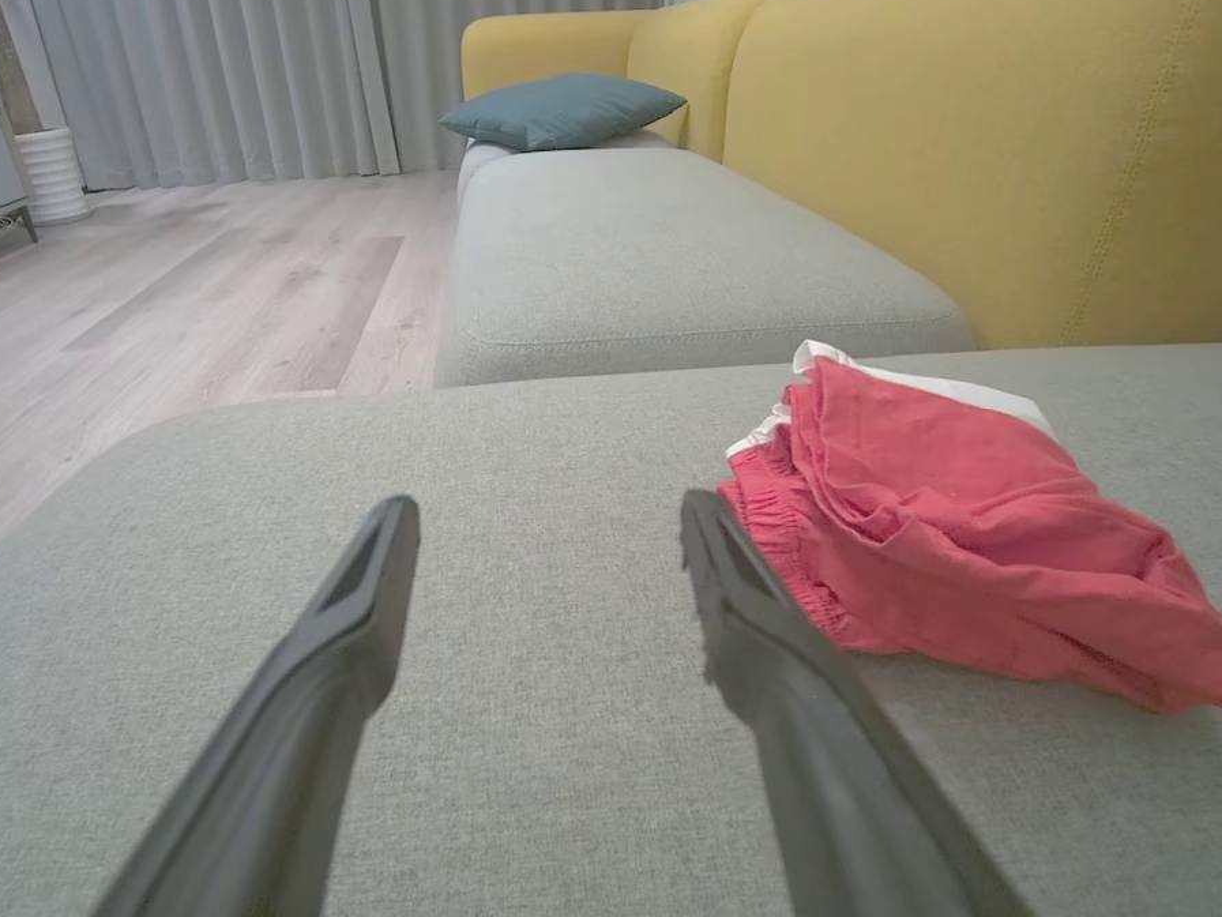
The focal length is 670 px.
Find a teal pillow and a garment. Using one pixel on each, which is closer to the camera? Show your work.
Teal pillow: at (567, 111), depth ≈ 158.0 cm
Garment: at (948, 547), depth ≈ 20.3 cm
Comparison: 20.3 < 158.0
Closer to the camera: garment
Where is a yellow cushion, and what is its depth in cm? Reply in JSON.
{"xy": [1094, 115], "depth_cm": 56.4}
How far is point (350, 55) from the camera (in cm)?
322.2
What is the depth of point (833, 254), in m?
0.77
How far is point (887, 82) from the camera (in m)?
0.87
